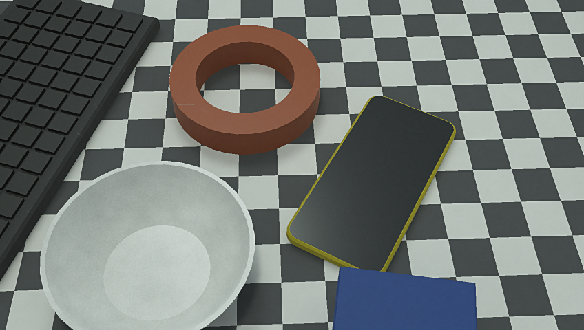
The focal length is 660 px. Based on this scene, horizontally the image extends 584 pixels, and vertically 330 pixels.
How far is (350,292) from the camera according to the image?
15.03 inches

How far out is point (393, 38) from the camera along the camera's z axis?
0.569 m

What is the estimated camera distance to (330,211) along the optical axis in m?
0.454

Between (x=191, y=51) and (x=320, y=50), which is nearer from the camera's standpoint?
(x=191, y=51)

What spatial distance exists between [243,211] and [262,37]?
0.175m

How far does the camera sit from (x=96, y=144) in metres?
0.497

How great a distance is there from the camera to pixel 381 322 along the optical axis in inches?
14.61

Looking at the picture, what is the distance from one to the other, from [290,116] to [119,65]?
0.149 metres

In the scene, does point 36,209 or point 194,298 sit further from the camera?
point 36,209

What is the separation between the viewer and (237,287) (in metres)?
0.387

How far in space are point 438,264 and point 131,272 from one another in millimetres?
202

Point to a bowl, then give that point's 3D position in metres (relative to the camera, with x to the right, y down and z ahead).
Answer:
(147, 249), at (-0.096, 0.056, 0.439)

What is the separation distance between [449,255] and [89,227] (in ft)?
0.782

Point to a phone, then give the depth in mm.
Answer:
(372, 185), 466 mm

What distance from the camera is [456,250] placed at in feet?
1.462

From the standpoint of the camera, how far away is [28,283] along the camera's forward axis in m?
0.429

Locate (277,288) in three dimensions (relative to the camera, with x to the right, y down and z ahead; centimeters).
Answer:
(-1.0, 8.0, 42.8)

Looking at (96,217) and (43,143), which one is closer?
(96,217)

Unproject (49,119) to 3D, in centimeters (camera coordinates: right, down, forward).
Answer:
(-17.9, -3.3, 49.1)
